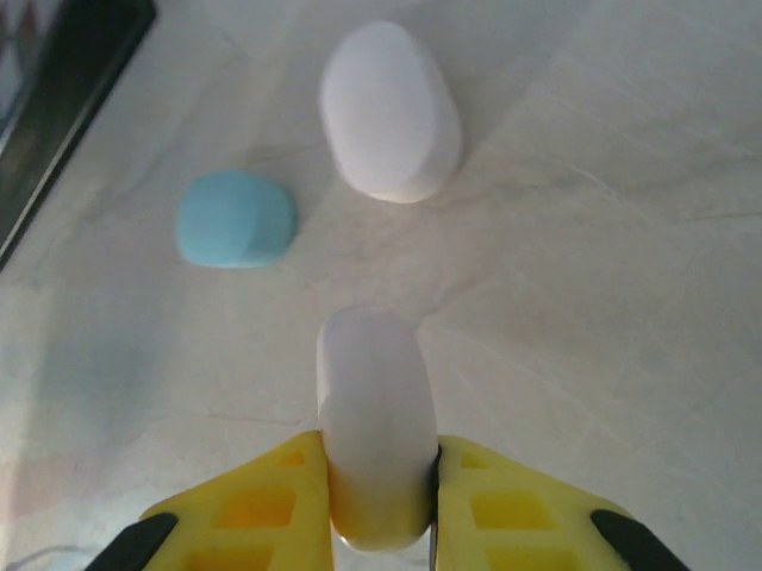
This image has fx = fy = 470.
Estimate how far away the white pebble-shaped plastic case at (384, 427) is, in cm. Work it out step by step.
Physical span ~ 1.9 cm
Opposite edges: (322, 435), (434, 421)
Span in the image = sqrt((434 - 322)**2 + (435 - 421)**2) = 113 px
Distance = focal length * physical span / span in the image = 470 * 1.9 / 113 = 7.9 cm
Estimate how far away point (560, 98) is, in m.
0.139
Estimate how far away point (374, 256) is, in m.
0.179
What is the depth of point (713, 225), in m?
0.116
